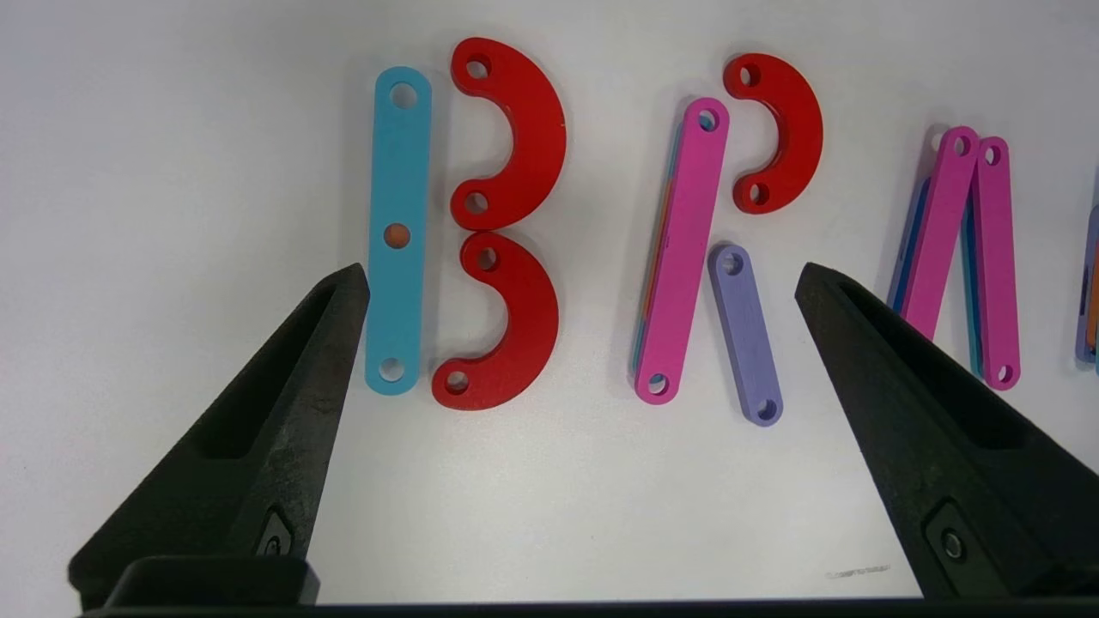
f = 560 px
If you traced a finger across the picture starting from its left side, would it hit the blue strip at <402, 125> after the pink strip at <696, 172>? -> no
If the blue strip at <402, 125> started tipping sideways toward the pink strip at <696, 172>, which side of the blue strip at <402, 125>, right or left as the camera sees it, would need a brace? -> right
